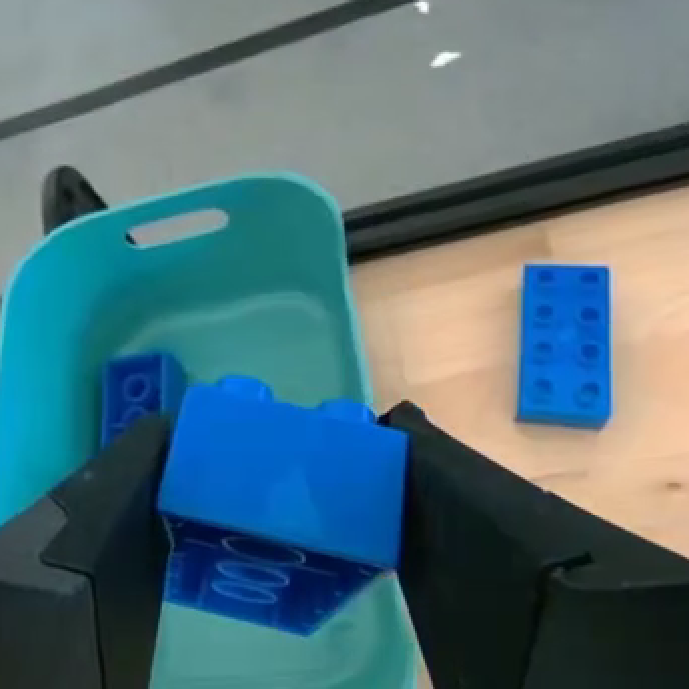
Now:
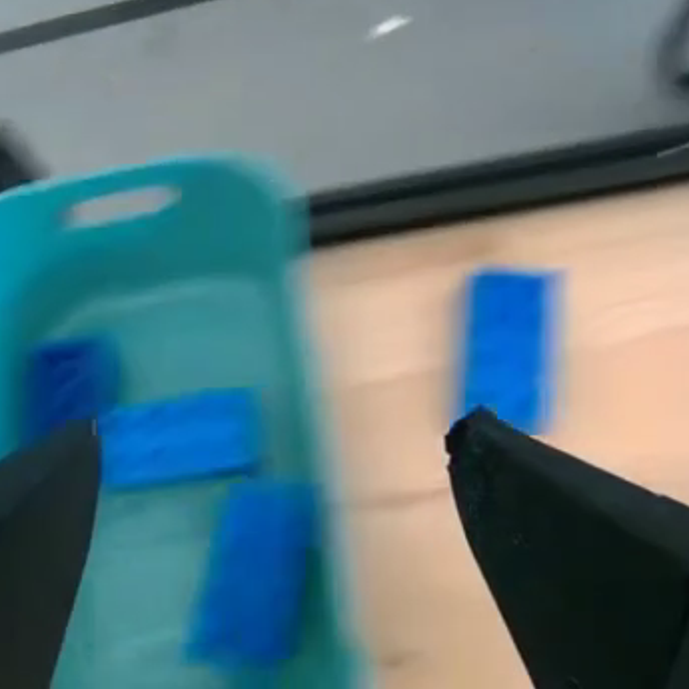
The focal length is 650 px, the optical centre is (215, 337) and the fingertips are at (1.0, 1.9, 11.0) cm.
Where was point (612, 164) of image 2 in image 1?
[670, 153]
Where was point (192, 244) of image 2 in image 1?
[252, 259]
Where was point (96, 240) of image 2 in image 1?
[158, 261]
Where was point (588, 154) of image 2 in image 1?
[643, 145]
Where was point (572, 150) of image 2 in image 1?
[626, 142]
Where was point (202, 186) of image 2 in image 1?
[259, 202]
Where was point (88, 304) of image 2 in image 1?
[154, 322]
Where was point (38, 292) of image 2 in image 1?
[106, 313]
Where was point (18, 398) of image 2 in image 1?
[91, 412]
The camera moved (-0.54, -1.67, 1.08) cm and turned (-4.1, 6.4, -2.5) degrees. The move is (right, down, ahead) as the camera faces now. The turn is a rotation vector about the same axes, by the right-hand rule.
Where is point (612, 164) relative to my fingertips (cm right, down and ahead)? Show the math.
Match in image 1: (670, 153)
Lens distortion: small
With the camera's turn undone = (670, 153) rotated by (4.1, -6.4, 2.5) degrees = (585, 134)
Parallax in y = 134 − 164 = -30 px
Pixels from centre = 134 − 337 = -203 px
Depth = (focal length × move down − pixels from centre × move ahead) / parallax = (650 × (-1.67) − (-203) × 1.08) / (-30) = (-1085.5 − (-219.24)) / (-30) = -866.26 / (-30) = 28.9 cm
Right of the camera ≈ 17.8 cm
Down from the camera ≈ -7.8 cm
Offset = (right, down, depth) − fingertips = (17.8, -7.8, 28.9) − (1.0, 1.9, 11.0) = (16.8, -9.7, 17.9) cm
Is that point where the fingertips would close? no
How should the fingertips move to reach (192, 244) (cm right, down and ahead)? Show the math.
Match in image 1: (252, 259)
Lens distortion: small
With the camera's turn undone = (252, 259) rotated by (4.1, -6.4, 2.5) degrees = (184, 211)
Parallax in y = 211 − 244 = -33 px
Pixels from centre = 211 − 337 = -126 px
Depth = (focal length × move down − pixels from centre × move ahead) / parallax = (650 × (-1.67) − (-126) × 1.08) / (-33) = (-1085.5 − (-136.08)) / (-33) = -949.42 / (-33) = 28.8 cm
Right of the camera = (x − centre x) × depth / focal length = (192 − 215) × 28.8 / 650 = -1.0 cm
Down from the camera = (y − centre y) × depth / focal length = (244 − 337) × 28.8 / 650 = -4.1 cm
Offset = (right, down, depth) − fingertips = (-1.0, -4.1, 28.8) − (1.0, 1.9, 11.0) = (-2.0, -6.0, 17.8) cm
Is that point where the fingertips would close? no
